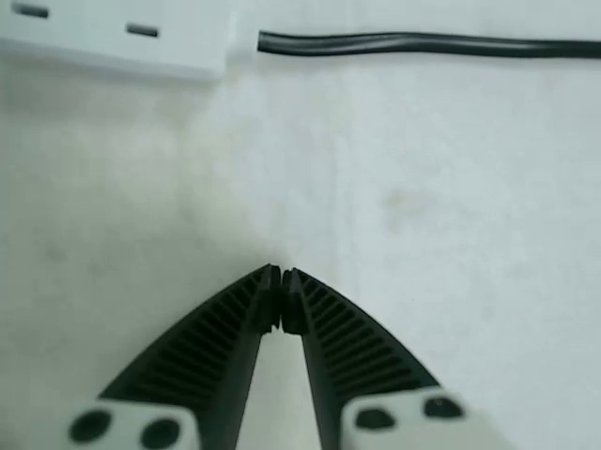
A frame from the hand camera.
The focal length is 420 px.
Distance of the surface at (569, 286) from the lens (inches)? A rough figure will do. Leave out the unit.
7
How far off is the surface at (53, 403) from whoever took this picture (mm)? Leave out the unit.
149
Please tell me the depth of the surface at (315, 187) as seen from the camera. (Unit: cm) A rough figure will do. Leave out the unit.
16
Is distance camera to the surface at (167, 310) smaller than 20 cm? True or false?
True
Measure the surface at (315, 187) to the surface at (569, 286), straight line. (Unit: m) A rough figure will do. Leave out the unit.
0.12
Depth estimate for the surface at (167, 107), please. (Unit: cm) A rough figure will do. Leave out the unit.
14
